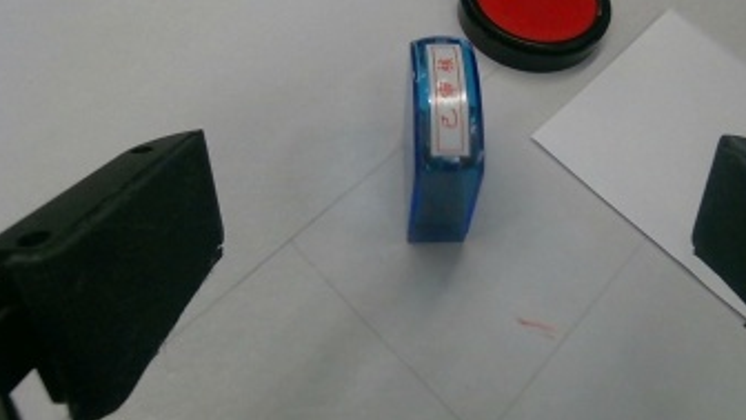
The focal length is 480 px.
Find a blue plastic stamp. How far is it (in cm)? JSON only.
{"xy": [445, 110], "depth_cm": 13.3}
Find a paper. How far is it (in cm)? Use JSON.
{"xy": [678, 94], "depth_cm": 21.3}
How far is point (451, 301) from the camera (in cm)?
16.7
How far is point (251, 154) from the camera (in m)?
0.186
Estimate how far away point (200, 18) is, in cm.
21.4
